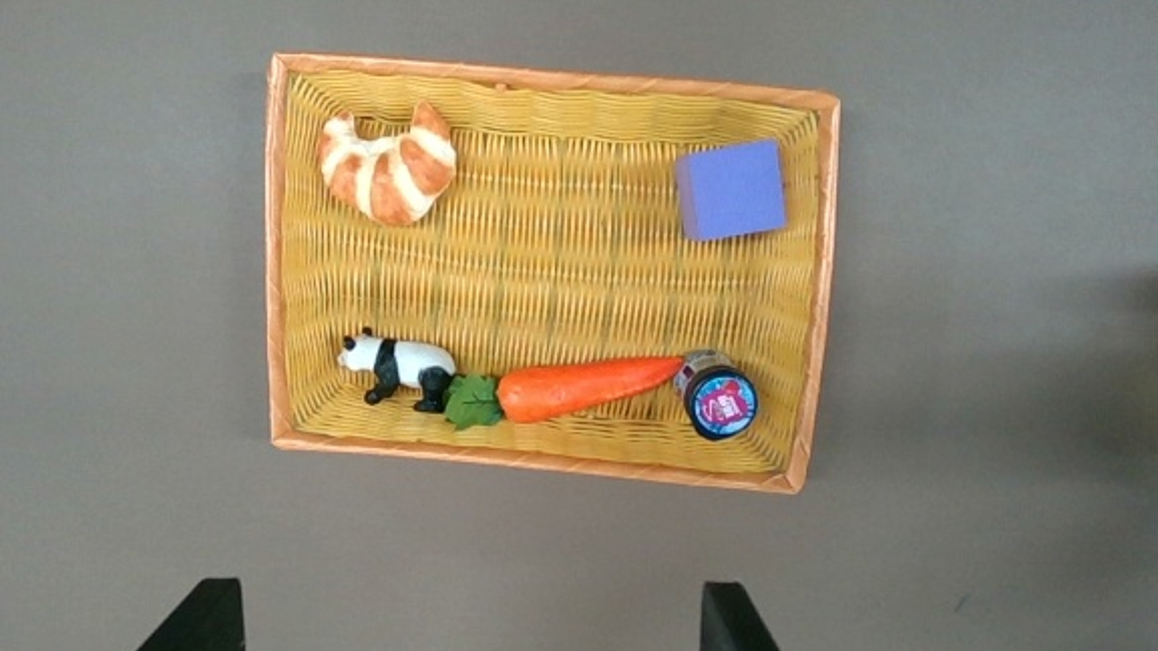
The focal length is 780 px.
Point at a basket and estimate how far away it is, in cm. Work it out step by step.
Pixel: (551, 256)
Edges: (267, 252), (827, 292)
Span in pixels = sqrt((827 - 267)**2 + (292 - 252)**2) = 561 px
Real span ~ 39.7 cm
Depth = focal length * real span / span in pixels = 780 * 39.7 / 561 = 55.2 cm
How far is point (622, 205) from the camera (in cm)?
59.9
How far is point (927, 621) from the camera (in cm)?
64.0
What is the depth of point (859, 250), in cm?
59.8
